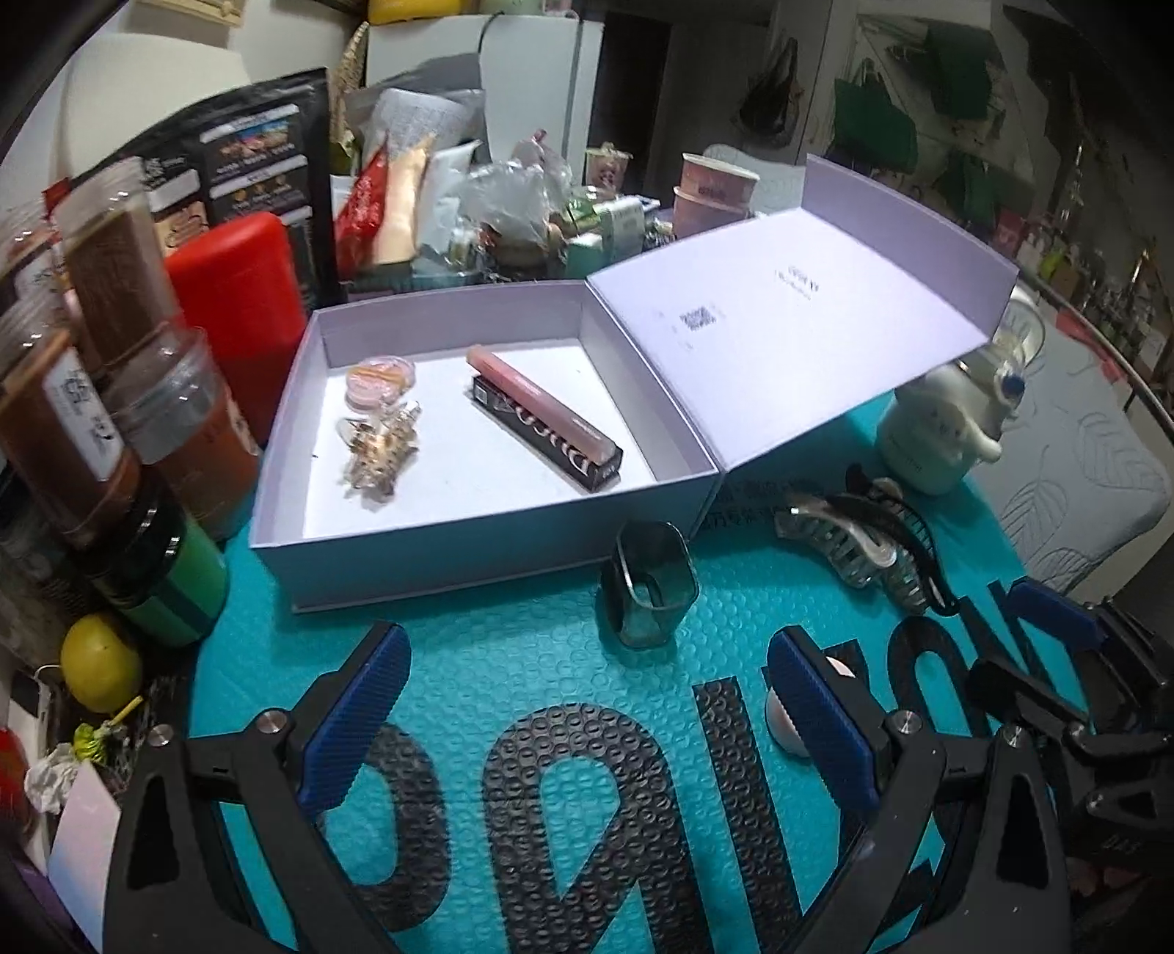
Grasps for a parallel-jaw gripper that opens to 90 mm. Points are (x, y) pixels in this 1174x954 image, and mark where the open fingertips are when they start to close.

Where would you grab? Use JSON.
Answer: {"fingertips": [[573, 602], [706, 600]]}

